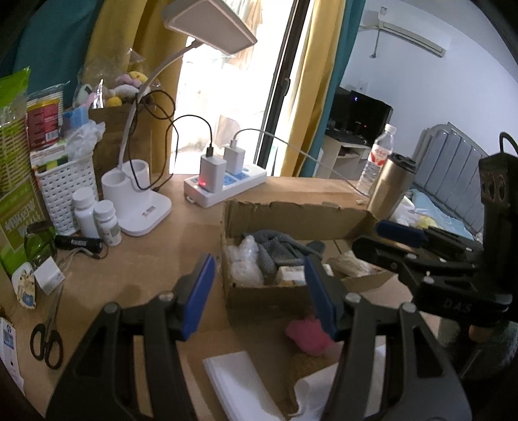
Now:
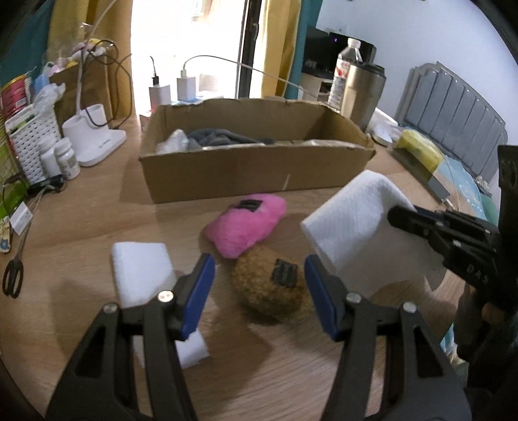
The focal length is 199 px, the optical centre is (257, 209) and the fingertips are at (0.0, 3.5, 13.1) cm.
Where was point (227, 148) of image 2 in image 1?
[303, 284]
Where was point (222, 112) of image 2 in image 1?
[284, 215]
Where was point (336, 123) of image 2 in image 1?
[375, 227]
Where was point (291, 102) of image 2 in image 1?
[342, 208]
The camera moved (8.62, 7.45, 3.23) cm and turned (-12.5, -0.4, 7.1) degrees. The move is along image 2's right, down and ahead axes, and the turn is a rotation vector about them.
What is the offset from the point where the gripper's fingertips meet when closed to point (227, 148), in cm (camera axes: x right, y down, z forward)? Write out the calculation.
In image 1: (303, 284)
Lens distortion: too large to triangulate
Depth ~ 15.6 cm
Right of the camera = (x - centre x) * depth / focal length = (227 - 257) * 15.6 / 199 = -2.4 cm
Down from the camera = (y - centre y) * depth / focal length = (148 - 209) * 15.6 / 199 = -4.8 cm
From the fingertips = (right, down, depth) - fingertips = (-2.4, -4.8, 15.6) - (0.0, 3.5, 13.1) = (-2.4, -8.3, 2.5) cm
If I closed now, would that point be between the fingertips? no
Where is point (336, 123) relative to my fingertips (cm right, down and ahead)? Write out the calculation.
In image 1: (375, 227)
Lens distortion: too large to triangulate
Depth ~ 26.8 cm
Right of the camera ~ 12.2 cm
Down from the camera ~ -13.2 cm
From the fingertips = (right, down, depth) - fingertips = (12.2, -13.2, 26.8) - (0.0, 3.5, 13.1) = (12.2, -16.7, 13.7) cm
If I closed now, would that point be between the fingertips? no
